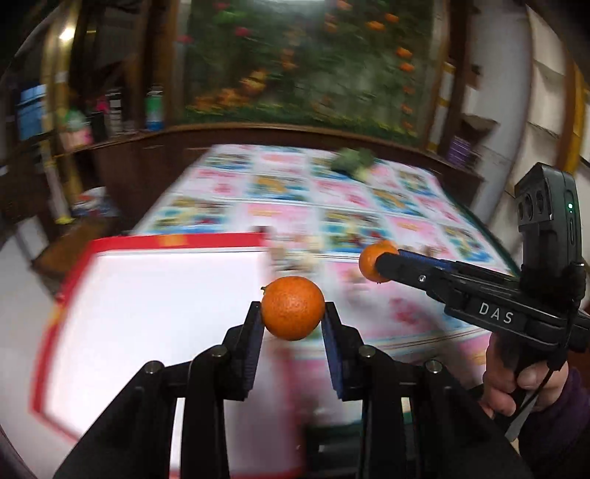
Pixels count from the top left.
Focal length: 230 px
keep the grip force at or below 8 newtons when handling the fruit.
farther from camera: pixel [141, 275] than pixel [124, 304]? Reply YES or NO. YES
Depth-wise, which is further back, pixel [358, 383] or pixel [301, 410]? Pixel [301, 410]
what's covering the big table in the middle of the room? a colorful patterned tablecloth
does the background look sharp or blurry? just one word blurry
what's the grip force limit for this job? 8 newtons
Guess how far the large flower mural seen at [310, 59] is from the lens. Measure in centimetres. 102.3 centimeters
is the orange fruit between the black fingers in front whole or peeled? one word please whole
